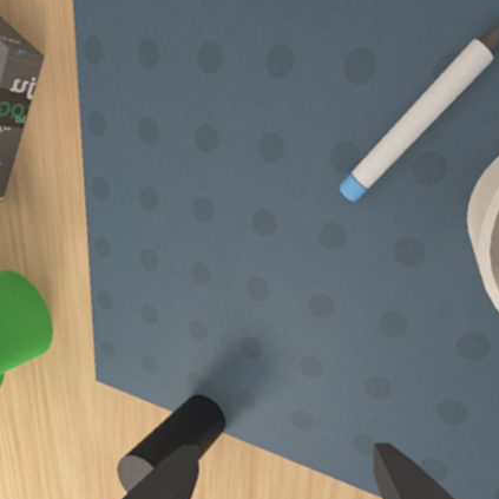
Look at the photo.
### Would you need to slide right to line up with the cylinder at 171,434? Reply YES or NO.
NO

### is point 227,33 left of the jaws
Reply YES or NO.
YES

### lateral offset of the marker at 427,109 from the gripper fingers? Answer in centimeters.
right: 6.2 centimeters

### Is point 66,78 at a distance of less than 10 centimeters from the tips of the gripper fingers? Reply YES or NO.
NO

### How much reach is still needed along the approach axis to get level with point 227,33? Answer in centimeters.
6.0 centimeters

### The distance from the gripper fingertips to point 381,335 is what? Answer in centimeters.
8.6 centimeters

